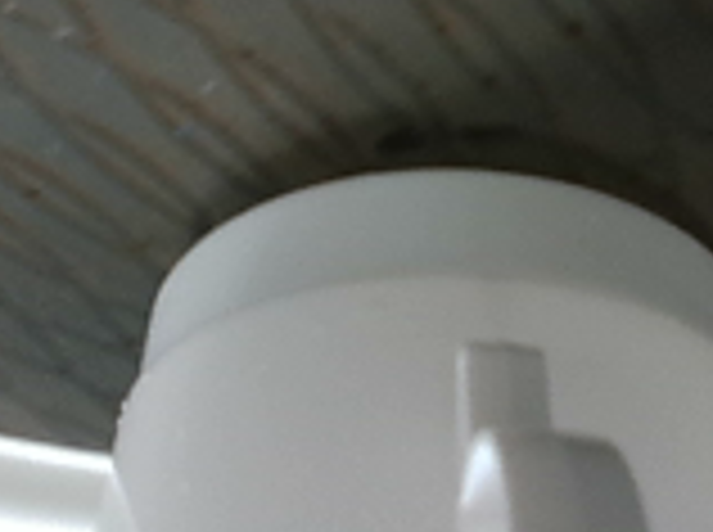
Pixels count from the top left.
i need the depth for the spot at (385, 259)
Maybe 4.9 inches.
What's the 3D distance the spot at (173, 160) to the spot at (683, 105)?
The distance is about 2.0 inches.
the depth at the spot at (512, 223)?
It's roughly 5.0 inches from the lens.
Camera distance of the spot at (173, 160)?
About 5.4 inches from the camera.
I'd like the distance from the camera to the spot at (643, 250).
Close to 5.2 inches.
